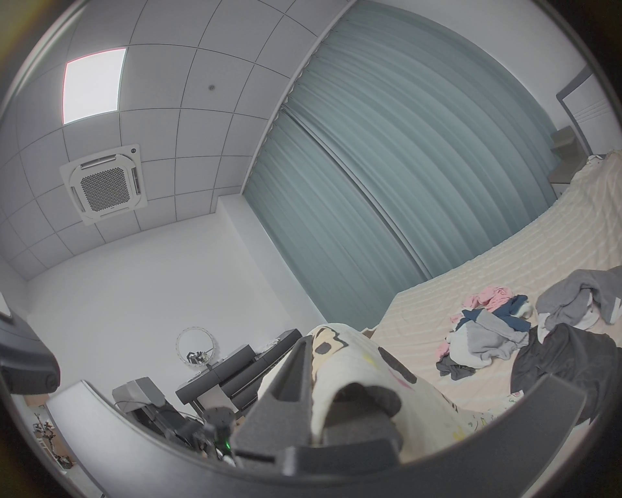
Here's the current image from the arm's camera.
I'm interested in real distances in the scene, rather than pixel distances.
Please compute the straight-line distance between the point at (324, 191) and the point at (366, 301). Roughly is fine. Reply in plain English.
Roughly 135 cm.
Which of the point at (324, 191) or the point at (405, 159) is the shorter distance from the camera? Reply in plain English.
The nearer one is the point at (405, 159).
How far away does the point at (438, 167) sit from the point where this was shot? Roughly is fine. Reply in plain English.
Estimated at 103 cm.
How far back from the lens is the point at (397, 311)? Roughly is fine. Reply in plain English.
Estimated at 109 cm.
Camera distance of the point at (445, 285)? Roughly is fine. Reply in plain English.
I'd say 90 cm.
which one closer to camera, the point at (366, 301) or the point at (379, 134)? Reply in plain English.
The point at (379, 134) is closer to the camera.
